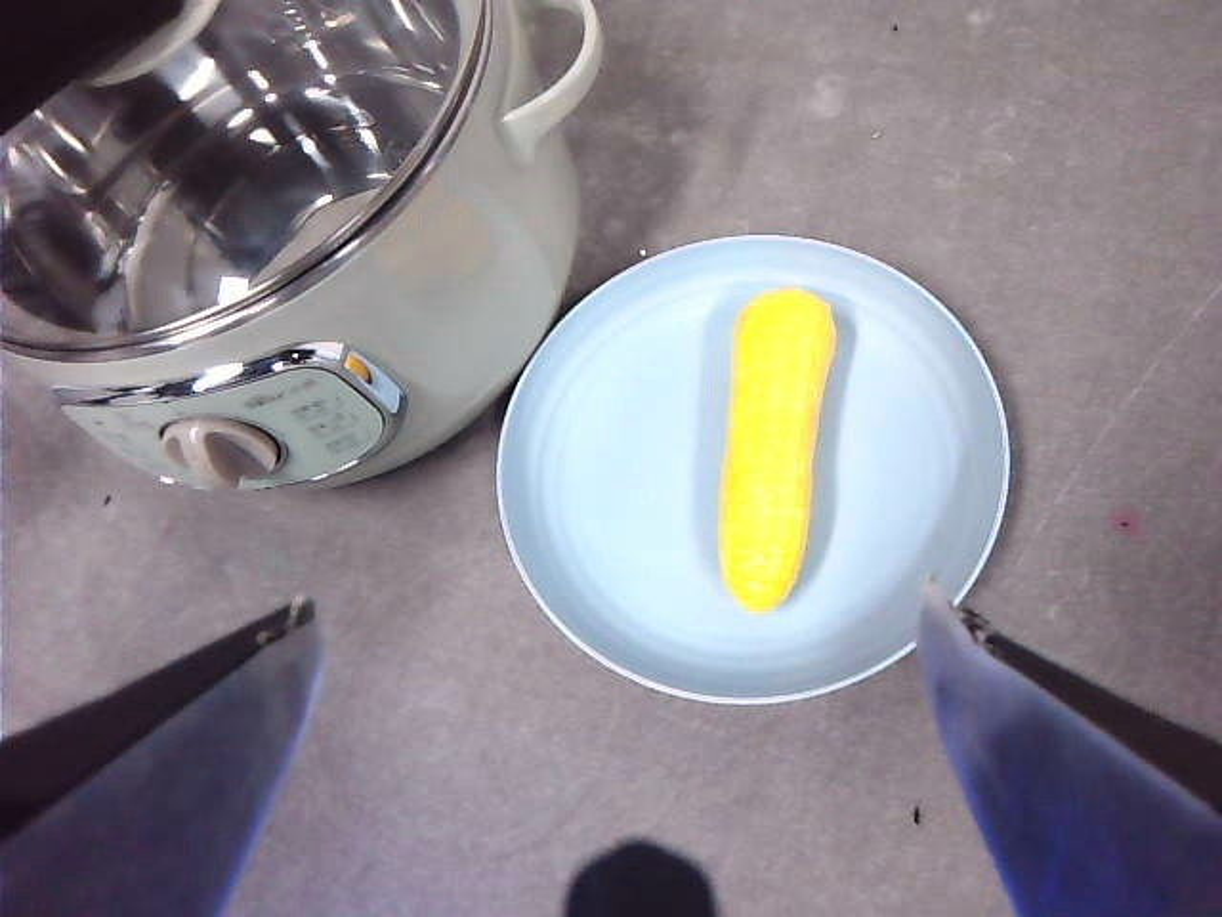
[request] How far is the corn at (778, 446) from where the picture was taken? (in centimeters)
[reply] 32.3 centimeters
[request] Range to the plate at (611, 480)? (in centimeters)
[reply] 36.9 centimeters
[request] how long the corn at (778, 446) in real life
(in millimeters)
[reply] 131 millimeters
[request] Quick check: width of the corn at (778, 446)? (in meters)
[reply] 0.034 meters
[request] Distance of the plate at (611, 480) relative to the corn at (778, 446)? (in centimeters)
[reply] 8.0 centimeters
